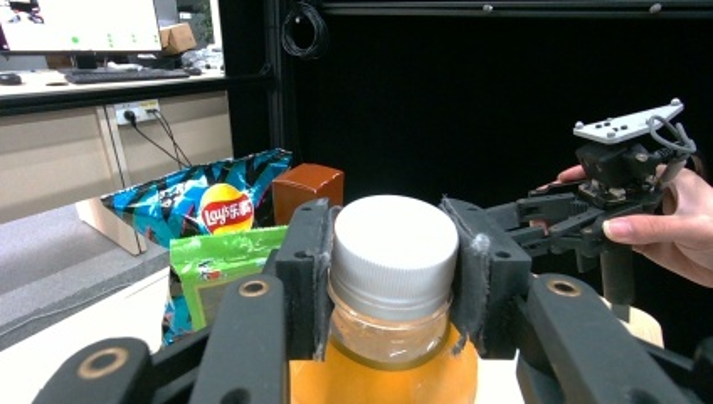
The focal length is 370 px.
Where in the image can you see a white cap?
(396,244)

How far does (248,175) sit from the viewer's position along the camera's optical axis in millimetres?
375

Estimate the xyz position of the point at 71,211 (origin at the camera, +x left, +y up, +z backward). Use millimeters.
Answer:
(1544, -46, -1960)

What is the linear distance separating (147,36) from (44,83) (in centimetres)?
55.1

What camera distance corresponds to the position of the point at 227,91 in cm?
134.6

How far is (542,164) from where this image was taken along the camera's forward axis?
1.077 metres

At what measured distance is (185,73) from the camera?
1.610 m

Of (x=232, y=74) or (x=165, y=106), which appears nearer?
(x=232, y=74)

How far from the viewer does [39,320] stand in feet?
4.182

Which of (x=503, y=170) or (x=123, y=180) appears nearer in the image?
(x=503, y=170)

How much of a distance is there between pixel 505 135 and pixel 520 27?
0.975 ft

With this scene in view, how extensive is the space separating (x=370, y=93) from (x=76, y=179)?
1143 mm

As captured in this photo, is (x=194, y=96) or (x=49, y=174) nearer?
(x=49, y=174)

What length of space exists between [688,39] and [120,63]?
2089 mm

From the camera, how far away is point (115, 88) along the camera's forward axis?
96.5 cm

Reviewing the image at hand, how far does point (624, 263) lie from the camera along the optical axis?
12.41 inches

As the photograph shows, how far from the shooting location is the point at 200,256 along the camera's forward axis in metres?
0.306

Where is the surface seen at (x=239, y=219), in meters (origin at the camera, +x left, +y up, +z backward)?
(0.114, -0.017, -0.356)
